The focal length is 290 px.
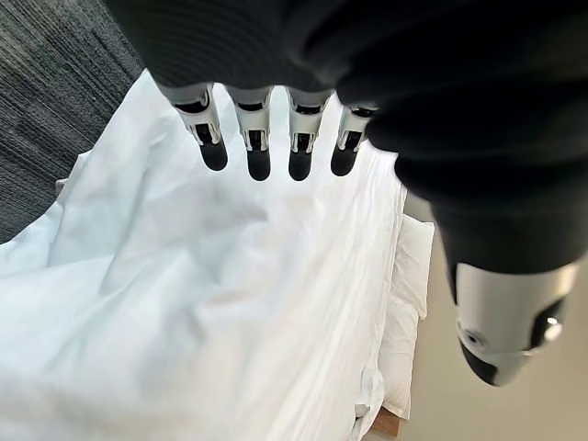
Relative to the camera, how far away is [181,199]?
0.255 meters

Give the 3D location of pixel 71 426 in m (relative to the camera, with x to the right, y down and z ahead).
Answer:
(-0.142, 0.119, 0.175)

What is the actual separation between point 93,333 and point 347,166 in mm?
203

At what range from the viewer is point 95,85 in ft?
2.041

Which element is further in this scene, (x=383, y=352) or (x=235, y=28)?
(x=383, y=352)

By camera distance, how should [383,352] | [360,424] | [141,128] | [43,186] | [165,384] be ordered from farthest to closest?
[383,352] > [360,424] > [43,186] > [141,128] > [165,384]

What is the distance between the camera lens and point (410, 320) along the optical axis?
154.8cm

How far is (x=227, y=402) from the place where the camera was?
225 mm

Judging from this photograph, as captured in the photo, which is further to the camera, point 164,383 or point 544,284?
point 164,383

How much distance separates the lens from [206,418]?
0.218 meters

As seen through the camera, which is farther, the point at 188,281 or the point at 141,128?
the point at 141,128

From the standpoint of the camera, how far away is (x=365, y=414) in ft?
3.270

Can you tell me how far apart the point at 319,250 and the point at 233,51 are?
226mm

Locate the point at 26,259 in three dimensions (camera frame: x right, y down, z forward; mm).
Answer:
(-254, 22, 264)

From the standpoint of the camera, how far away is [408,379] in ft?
4.832

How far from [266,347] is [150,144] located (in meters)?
0.218

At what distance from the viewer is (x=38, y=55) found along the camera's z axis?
524mm

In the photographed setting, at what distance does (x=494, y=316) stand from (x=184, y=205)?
238 millimetres

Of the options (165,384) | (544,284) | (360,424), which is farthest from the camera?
(360,424)

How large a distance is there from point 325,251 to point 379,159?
0.272 meters

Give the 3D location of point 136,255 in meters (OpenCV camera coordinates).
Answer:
(-0.134, 0.016, 0.234)

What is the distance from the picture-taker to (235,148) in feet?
0.976

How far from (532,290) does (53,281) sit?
0.299 m
